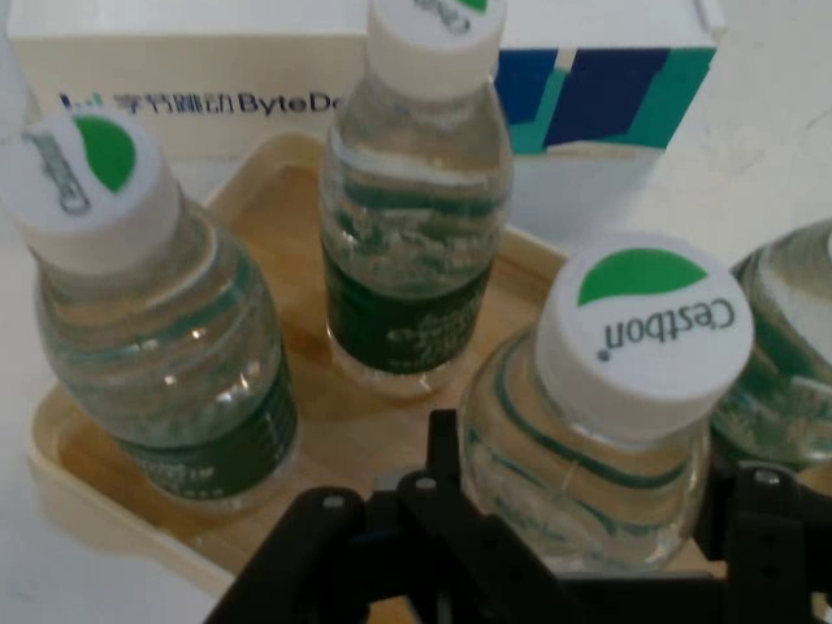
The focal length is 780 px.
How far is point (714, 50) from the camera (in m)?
0.341
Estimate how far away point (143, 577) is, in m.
0.299
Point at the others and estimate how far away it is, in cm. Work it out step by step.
Pixel: (416, 196)
Endpoints: (320, 198), (508, 198)
Span in pixels = 508 - 320 = 188 px
Physical span ≈ 5.7 cm
Depth = focal length · physical span / span in pixels = 780 · 5.7 / 188 = 23.6 cm
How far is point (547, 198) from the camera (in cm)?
39.1
